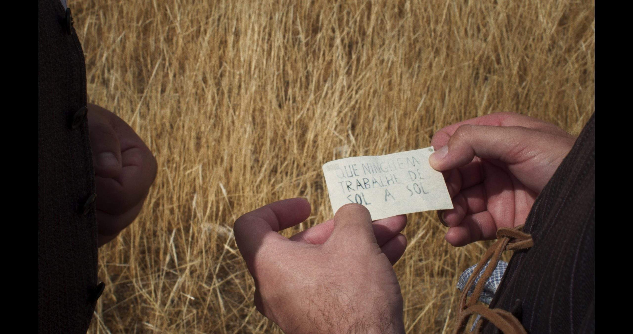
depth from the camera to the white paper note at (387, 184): 39.4 cm
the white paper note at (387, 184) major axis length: 8.5 cm
